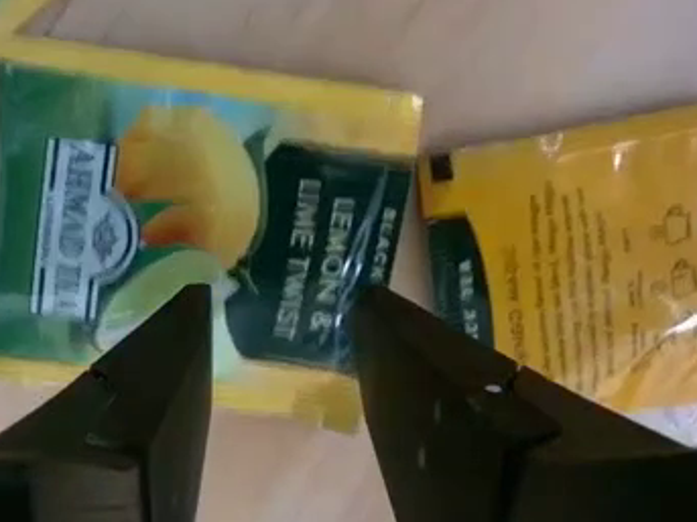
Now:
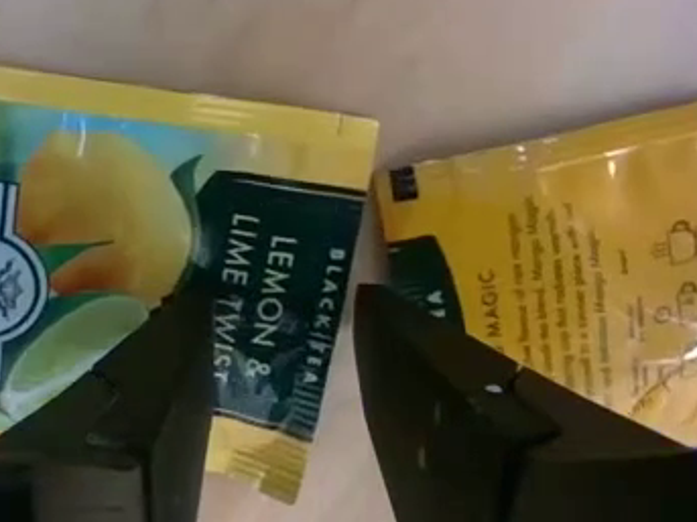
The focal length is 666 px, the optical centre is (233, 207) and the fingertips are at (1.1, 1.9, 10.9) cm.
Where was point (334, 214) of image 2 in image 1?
[386, 178]
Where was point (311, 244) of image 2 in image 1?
[367, 205]
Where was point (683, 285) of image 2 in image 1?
[677, 262]
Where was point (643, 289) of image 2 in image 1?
[642, 264]
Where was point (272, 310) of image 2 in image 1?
[334, 266]
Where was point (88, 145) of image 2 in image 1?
[177, 115]
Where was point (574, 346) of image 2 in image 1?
[582, 314]
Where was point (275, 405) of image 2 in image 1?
[336, 352]
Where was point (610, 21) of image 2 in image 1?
[620, 37]
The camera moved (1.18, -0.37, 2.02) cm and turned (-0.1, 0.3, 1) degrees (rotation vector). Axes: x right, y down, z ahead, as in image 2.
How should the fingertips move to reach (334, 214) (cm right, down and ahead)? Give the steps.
In image 1: (386, 178)
Lens distortion: small
Corrected for the turn = (386, 178) rotated by (0.1, -0.3, -1) degrees = (382, 174)
Parallax in x = 382 - 334 = 48 px
Pixels from centre = 382 - 233 = 149 px
Depth = (focal length × move right - pixels from centre × move ahead) / parallax = (666 × 1.18 - 149 × 2.02) / 48 = (785.88 - 300.98) / 48 = 484.9 / 48 = 10.1 cm
Right of the camera = (x - centre x) × depth / focal length = (334 - 233) × 10.1 / 666 = 1.5 cm
Down from the camera = (y - centre y) × depth / focal length = (214 - 207) × 10.1 / 666 = 0.1 cm
Offset = (right, down, depth) - fingertips = (1.5, 0.1, 10.1) - (1.1, 1.9, 10.9) = (0.4, -1.8, -0.8) cm
Is that point where the fingertips would close? no
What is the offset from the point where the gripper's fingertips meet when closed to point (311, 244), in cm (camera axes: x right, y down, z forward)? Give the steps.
In image 1: (367, 205)
Lens distortion: small
Corrected for the turn = (367, 205) rotated by (0.1, -0.3, -1) degrees = (363, 202)
Parallax in x = 363 - 311 = 52 px
Pixels from centre = 363 - 233 = 130 px
Depth = (focal length × move right - pixels from centre × move ahead) / parallax = (666 × 1.18 - 130 × 2.02) / 52 = (785.88 - 262.6) / 52 = 523.28 / 52 = 10.1 cm
Right of the camera = (x - centre x) × depth / focal length = (311 - 233) × 10.1 / 666 = 1.2 cm
Down from the camera = (y - centre y) × depth / focal length = (244 - 207) × 10.1 / 666 = 0.6 cm
Offset = (right, down, depth) - fingertips = (1.2, 0.6, 10.1) - (1.1, 1.9, 10.9) = (0.1, -1.3, -0.8) cm
Is that point where the fingertips would close? maybe
